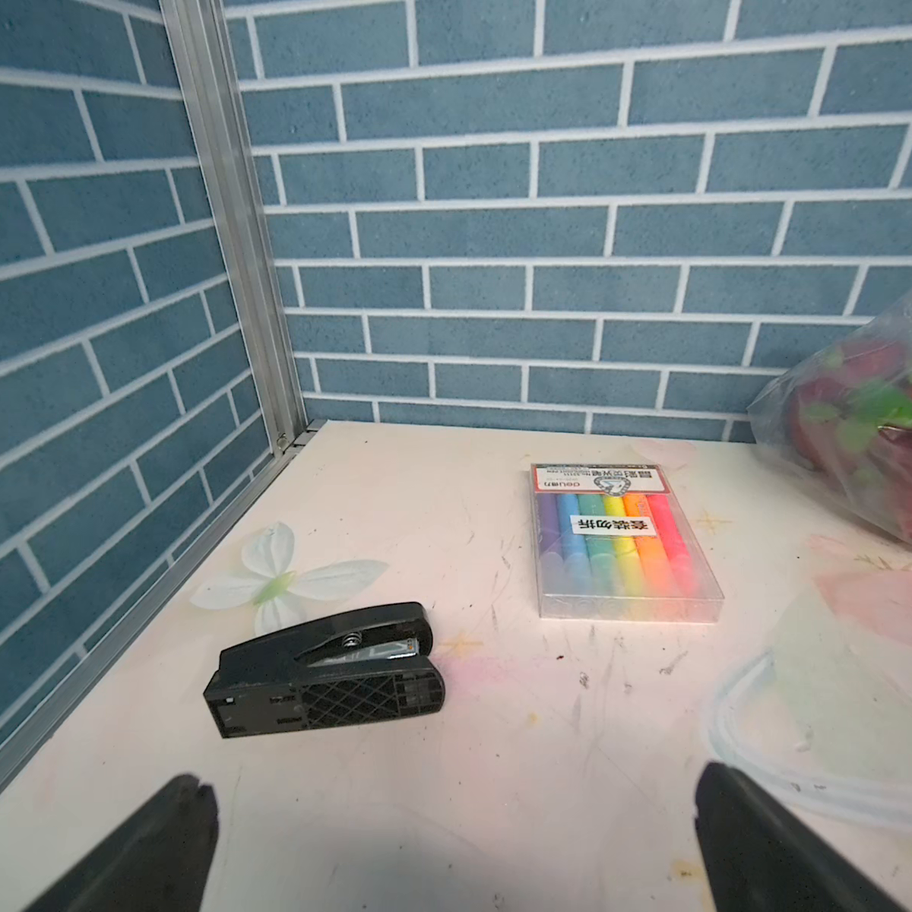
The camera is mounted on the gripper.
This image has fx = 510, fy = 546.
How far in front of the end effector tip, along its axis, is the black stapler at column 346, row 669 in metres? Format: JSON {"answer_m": 0.109}
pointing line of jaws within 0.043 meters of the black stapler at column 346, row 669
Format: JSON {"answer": false}
